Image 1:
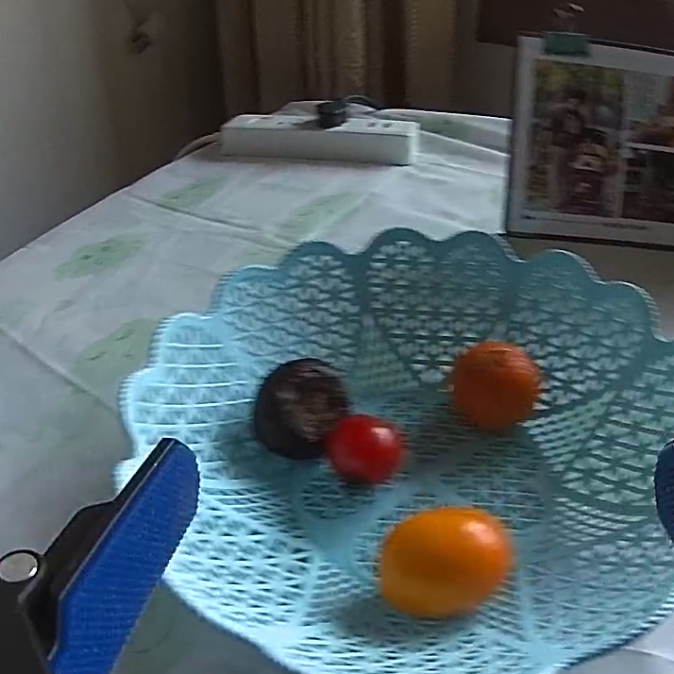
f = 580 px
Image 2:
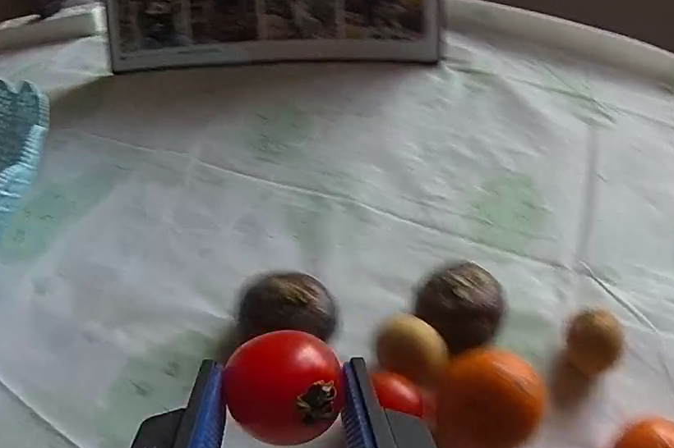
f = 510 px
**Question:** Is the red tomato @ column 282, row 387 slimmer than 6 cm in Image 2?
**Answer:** Yep.

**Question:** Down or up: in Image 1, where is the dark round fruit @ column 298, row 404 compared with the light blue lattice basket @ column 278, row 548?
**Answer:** Up.

